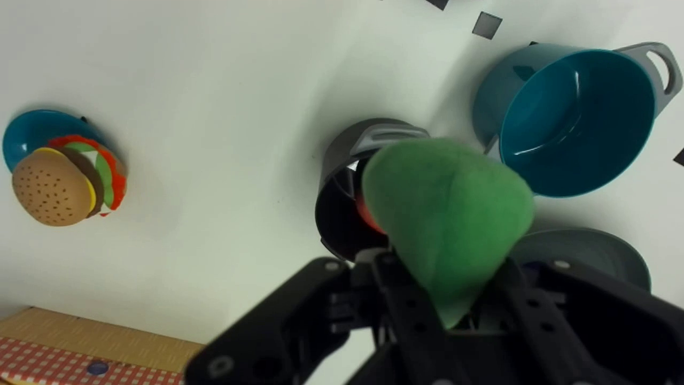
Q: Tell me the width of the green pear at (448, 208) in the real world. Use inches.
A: Looks like 1.9 inches.
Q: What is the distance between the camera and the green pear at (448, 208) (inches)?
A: Roughly 4.7 inches from the viewpoint.
